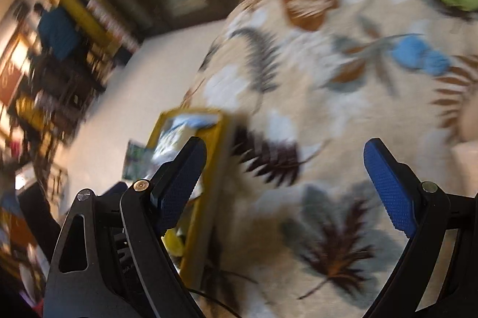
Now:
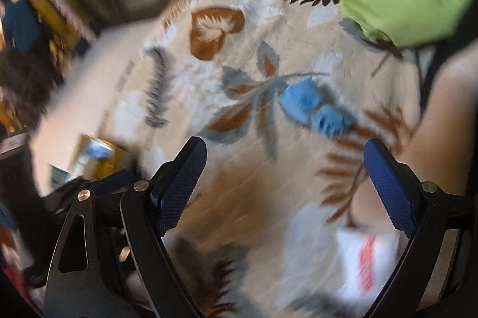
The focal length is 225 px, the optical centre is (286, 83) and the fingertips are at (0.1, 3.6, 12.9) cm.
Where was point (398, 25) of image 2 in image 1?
out of view
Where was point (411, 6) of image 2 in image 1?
out of view
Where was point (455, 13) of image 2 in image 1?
out of view
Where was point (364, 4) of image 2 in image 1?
out of view
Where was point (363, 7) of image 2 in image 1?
out of view
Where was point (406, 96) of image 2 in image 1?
out of view
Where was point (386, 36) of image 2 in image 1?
[460, 2]
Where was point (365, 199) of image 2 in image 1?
[472, 117]
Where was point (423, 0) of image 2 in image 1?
out of view
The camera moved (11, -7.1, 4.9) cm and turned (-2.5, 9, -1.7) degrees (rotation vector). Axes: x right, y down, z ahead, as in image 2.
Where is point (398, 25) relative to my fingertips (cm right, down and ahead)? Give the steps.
Same point in image 1: out of view, so can't triangulate
Depth by eye: about 19.5 cm
Right of the camera: about 11.0 cm
Down from the camera: about -5.7 cm
From the fingertips = (right, down, depth) - fingertips = (11.0, -5.7, 19.5) - (0.1, 3.6, 12.9) = (10.9, -9.3, 6.6) cm
Is that point where the fingertips would close? no
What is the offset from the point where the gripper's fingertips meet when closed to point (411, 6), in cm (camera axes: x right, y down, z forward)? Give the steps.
Same point in image 1: out of view, so can't triangulate
Depth by eye: about 18.1 cm
Right of the camera: about 12.0 cm
Down from the camera: about -7.4 cm
From the fingertips = (right, down, depth) - fingertips = (12.0, -7.4, 18.1) - (0.1, 3.6, 12.9) = (11.9, -11.0, 5.2) cm
Is that point where the fingertips would close? no
